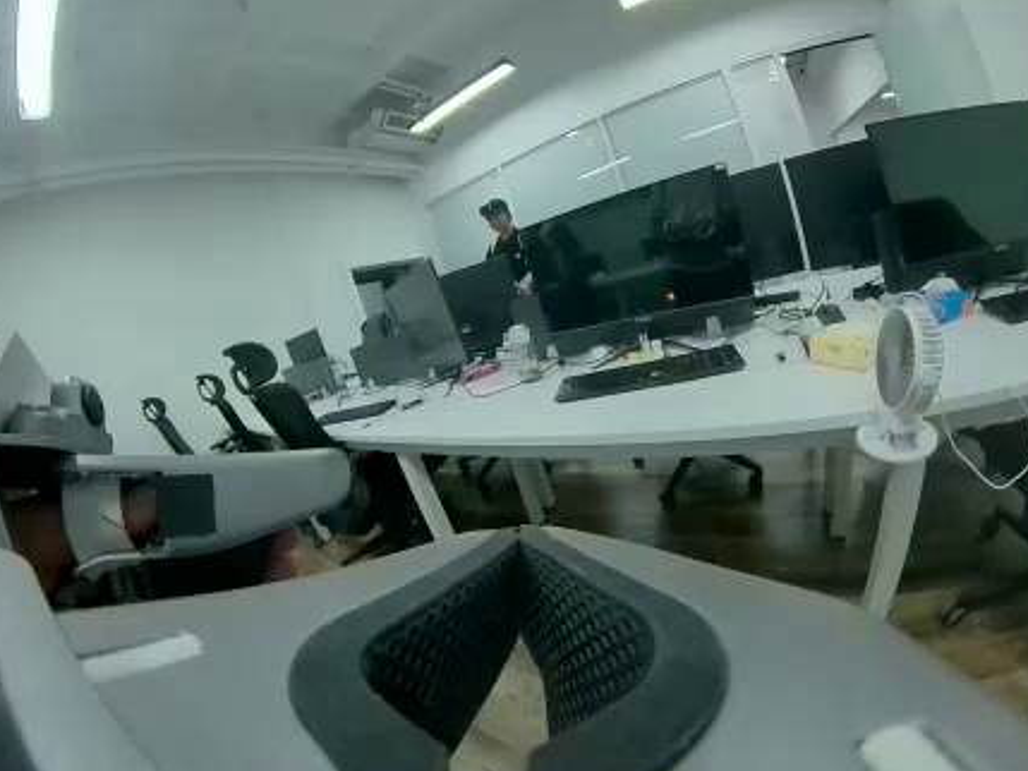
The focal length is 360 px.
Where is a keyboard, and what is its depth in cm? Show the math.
Pixel: (650, 369)
Edges: (557, 392), (738, 354)
Apparent span = √((738 − 557)² + (392 − 354)²) = 185 px
Physical span ≈ 44.9 cm
Distance = focal length × physical span ÷ apparent span = 360 × 44.9 ÷ 185 = 87.4 cm
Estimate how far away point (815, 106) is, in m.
2.220
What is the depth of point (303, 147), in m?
2.877
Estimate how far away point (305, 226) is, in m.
3.305
